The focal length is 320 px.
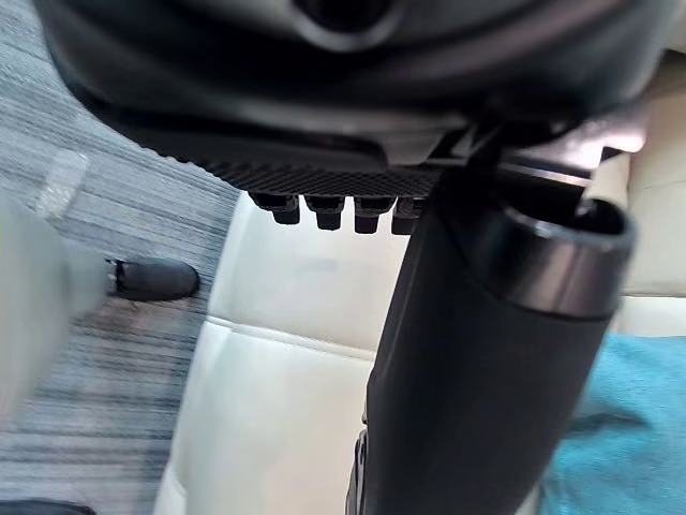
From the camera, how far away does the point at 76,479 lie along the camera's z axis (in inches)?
18.45

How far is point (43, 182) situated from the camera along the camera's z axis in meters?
0.462

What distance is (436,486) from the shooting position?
62mm

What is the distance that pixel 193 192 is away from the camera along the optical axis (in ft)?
1.834

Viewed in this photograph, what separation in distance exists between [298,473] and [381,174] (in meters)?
0.257

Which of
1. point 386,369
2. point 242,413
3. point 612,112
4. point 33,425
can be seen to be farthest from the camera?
point 33,425

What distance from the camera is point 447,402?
0.182ft

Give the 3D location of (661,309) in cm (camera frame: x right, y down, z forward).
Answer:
(50.4, 6.0, 51.8)

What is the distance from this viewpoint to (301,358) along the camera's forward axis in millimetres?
264

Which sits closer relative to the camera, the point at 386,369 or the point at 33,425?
the point at 386,369

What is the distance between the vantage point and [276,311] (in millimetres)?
271

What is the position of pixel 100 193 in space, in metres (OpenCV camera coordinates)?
(-0.396, -0.123, 0.493)

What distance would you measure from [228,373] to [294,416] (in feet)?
0.220

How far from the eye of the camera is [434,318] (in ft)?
0.181

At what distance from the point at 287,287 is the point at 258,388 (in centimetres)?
8.5

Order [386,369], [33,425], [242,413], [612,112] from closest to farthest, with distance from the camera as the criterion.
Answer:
[612,112] → [386,369] → [242,413] → [33,425]

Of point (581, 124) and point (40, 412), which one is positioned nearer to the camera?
point (581, 124)

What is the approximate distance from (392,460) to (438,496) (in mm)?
11

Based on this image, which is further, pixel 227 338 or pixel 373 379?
pixel 227 338

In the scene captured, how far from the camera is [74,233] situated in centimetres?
47.5

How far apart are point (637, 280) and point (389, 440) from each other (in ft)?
2.214

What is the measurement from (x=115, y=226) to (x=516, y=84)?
610 mm

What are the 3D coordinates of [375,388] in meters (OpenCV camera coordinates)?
(0.004, 0.026, 0.072)
